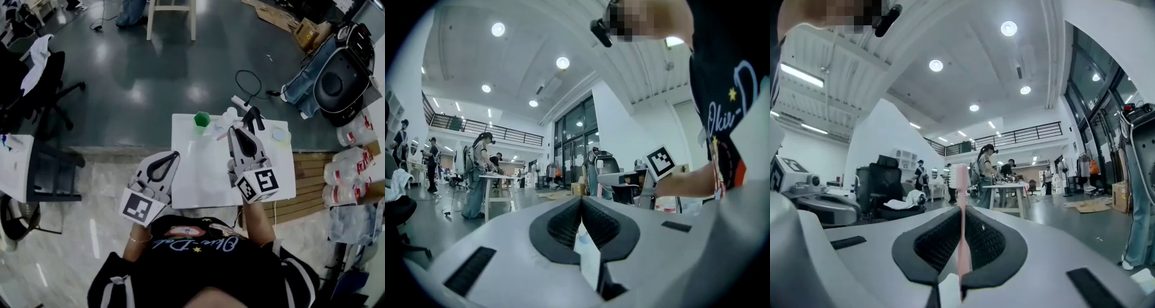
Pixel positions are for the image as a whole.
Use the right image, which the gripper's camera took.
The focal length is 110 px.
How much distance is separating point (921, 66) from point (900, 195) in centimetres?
521.8

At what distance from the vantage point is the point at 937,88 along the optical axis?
16.792 ft

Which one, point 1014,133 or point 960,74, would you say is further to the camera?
point 1014,133

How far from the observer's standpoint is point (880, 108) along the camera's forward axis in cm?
280.8

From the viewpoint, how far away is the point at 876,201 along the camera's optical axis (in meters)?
0.860

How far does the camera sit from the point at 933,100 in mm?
5890

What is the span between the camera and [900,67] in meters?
1.178

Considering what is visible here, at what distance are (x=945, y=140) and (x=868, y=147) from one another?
6.400 m

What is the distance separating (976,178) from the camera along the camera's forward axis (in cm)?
168.0

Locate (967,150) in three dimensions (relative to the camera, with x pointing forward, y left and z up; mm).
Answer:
(7120, -311, 262)

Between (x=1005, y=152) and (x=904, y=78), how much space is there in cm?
651.3

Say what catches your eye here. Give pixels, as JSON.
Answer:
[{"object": "toothbrush", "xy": [961, 180]}]

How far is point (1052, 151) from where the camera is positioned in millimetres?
4874

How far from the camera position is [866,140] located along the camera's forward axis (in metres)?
2.237

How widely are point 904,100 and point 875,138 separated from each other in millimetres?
4451

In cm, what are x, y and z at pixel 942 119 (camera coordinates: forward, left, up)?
(762.1, 144.3, 255.5)

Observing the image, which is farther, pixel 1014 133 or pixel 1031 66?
pixel 1014 133

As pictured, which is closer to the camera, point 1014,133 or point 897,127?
point 897,127
